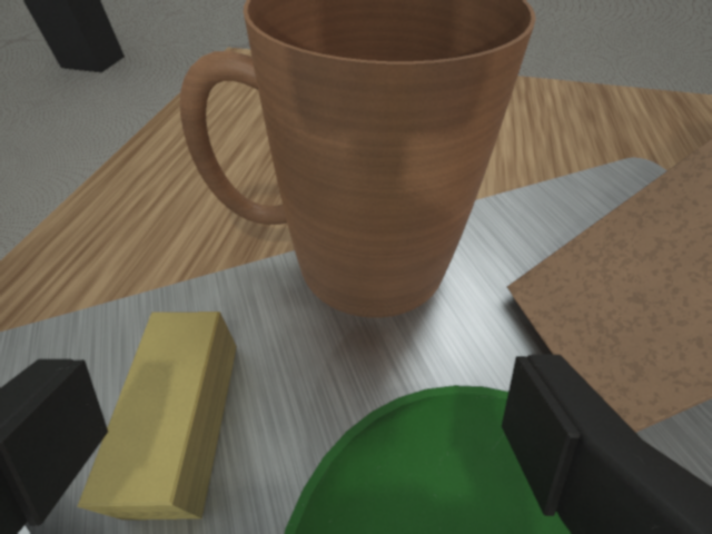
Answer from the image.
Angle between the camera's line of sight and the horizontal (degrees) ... 50°
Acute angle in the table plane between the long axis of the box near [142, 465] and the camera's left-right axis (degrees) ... 89°
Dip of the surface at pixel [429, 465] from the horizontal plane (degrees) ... 36°
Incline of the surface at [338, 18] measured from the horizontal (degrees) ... 90°
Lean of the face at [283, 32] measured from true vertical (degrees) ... 0°
